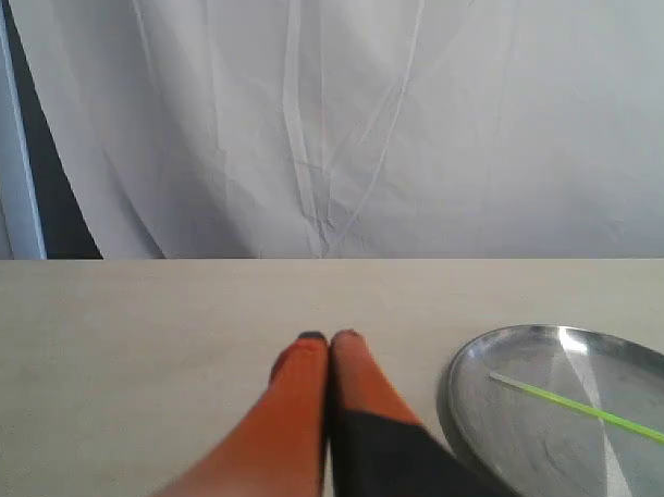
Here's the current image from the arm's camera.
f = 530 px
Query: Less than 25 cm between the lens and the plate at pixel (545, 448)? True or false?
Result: false
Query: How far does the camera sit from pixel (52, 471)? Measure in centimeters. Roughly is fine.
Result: Looks like 38 cm.
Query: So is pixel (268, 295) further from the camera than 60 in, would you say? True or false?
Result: false
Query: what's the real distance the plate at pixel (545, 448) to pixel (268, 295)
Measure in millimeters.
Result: That's roughly 315 mm.
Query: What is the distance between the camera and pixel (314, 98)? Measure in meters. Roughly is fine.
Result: It's roughly 0.73 m from the lens.
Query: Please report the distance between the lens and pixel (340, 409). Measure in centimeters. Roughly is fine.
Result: The depth is 9 cm.
